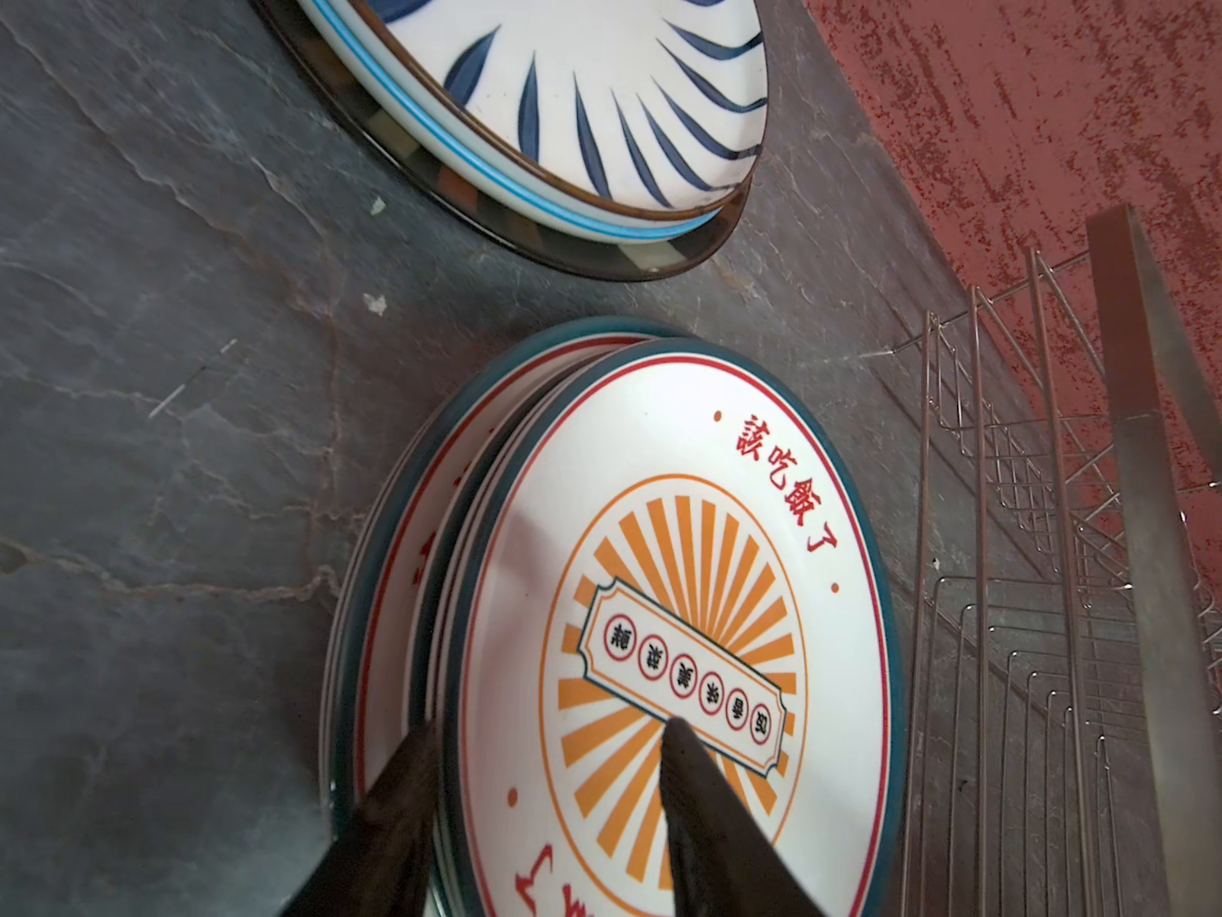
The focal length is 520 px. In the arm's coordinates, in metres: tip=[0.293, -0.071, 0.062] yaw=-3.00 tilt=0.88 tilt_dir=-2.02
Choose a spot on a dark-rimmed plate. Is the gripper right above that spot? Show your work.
Dark-rimmed plate: at (613, 261)
Going straight down, the gripper lands at: (492, 730)
Error right in the image: about 0.047 m
Error up in the image: about 0.125 m
Image right, in the arm's axes = (cos(yaw), sin(yaw)) = (cos(-3.00), sin(-3.00)) = (-0.990, -0.141)
Image up, in the arm's axes = (-sin(yaw), cos(yaw)) = (0.141, -0.990)
Move = error right * image right + error up * image up = 0.047 * (-0.990, -0.141) + 0.125 * (0.141, -0.990) = (-0.029, -0.130) m
Target = tip + move = (0.293, -0.071) + (-0.029, -0.130) = (0.264, -0.201) m
Distance to move = sqrt((-0.029)^2 + (-0.130)^2) = 0.133 m
Lined up (within 0.02 m)? 0.133 >= 0.02, so no
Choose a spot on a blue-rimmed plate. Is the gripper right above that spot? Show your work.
Blue-rimmed plate: at (441, 131)
Going straight down, the gripper lands at: (492, 730)
Error right in the image: about -0.017 m
Error up in the image: about 0.134 m
Image right, in the arm's axes = (cos(yaw), sin(yaw)) = (cos(-3.00), sin(-3.00)) = (-0.990, -0.141)
Image up, in the arm's axes = (-sin(yaw), cos(yaw)) = (0.141, -0.990)
Move = error right * image right + error up * image up = -0.017 * (-0.990, -0.141) + 0.134 * (0.141, -0.990) = (0.036, -0.130) m
Target = tip + move = (0.293, -0.071) + (0.036, -0.130) = (0.329, -0.201) m
Distance to move = sqrt(0.036^2 + (-0.130)^2) = 0.135 m
Lined up (within 0.02 m)? 0.135 >= 0.02, so no
